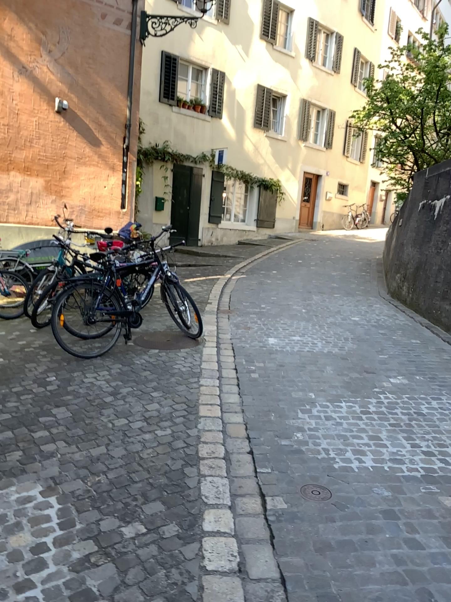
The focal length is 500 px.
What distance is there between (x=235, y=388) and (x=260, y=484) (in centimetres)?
139

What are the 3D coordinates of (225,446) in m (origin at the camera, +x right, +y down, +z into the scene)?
(-0.01, 0.89, 3.03)

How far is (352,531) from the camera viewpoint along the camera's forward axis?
2301 millimetres

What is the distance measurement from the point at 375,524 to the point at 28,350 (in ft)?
11.8

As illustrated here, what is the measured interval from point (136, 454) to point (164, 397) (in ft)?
2.83

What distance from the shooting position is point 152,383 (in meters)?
3.97

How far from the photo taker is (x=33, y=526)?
220 cm

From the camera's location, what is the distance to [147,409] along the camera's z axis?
3.47 meters

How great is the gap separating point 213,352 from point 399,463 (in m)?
2.25

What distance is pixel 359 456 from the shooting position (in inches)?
119

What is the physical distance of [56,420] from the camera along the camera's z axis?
329 centimetres

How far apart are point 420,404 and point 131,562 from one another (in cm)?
263

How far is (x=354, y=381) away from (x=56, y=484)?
266 cm

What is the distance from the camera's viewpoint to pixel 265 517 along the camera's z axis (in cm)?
237

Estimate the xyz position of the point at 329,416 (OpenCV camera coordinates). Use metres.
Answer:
(0.73, 0.83, 3.58)

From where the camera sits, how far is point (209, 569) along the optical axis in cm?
196

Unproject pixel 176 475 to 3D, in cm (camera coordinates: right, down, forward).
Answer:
(-26, 91, 262)

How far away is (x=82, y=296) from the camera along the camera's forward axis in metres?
4.77
